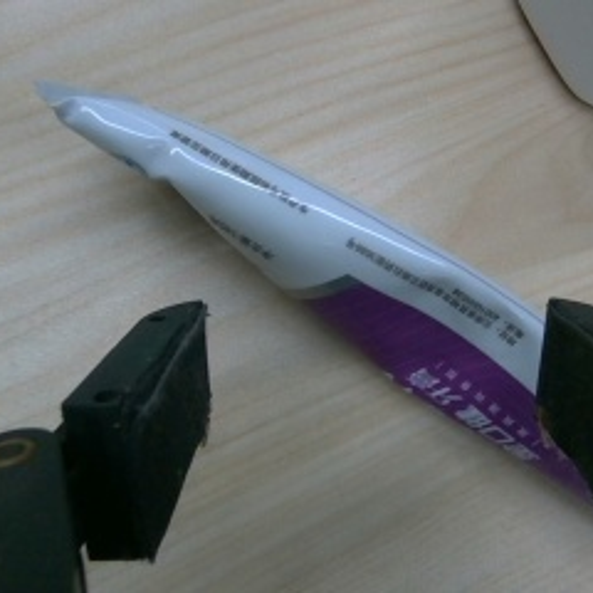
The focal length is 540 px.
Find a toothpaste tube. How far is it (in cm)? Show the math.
Pixel: (441, 327)
Edge pixels: (306, 303), (364, 211)
Size in pixels = sqrt((364 - 306)**2 + (303 - 211)**2) = 109 px
Physical size ~ 2.6 cm
Distance from the camera = focal length * physical size / size in pixels = 540 * 2.6 / 109 = 12.9 cm
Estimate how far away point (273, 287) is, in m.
0.146
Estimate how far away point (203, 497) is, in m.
0.133
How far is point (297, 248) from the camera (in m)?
0.115
